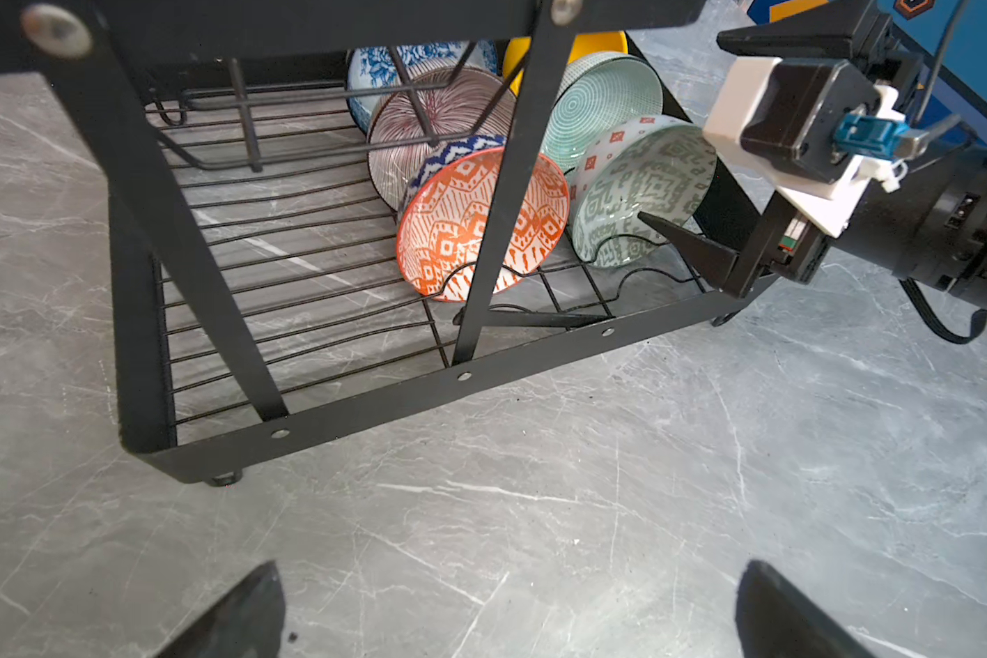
would 300mm of forward travel leave the gripper short of the dish rack seen at x=369, y=406 No.
How far is the green-white bowl seen at x=644, y=195 from where the fingertips are? 318mm.
Find the left/right offset of the dish rack seen at x=369, y=406 relative to the tips of the gripper. Left: 78mm.
